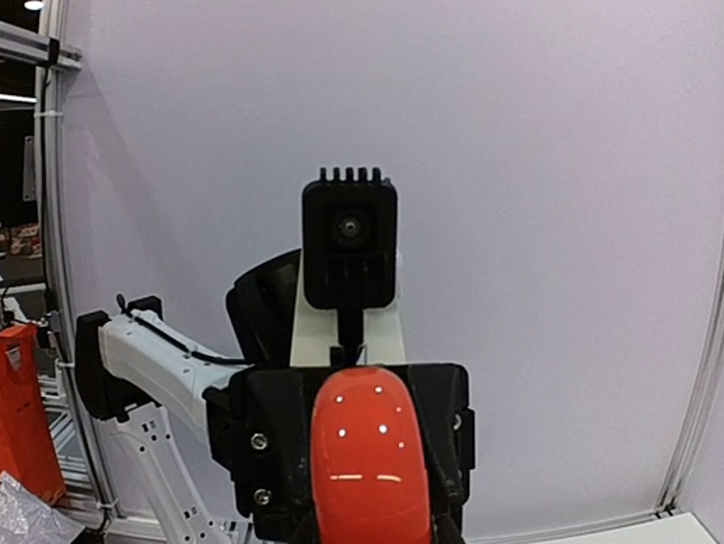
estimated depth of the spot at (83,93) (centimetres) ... 55
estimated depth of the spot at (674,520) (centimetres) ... 64
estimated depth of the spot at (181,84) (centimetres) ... 56
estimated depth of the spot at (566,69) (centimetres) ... 56
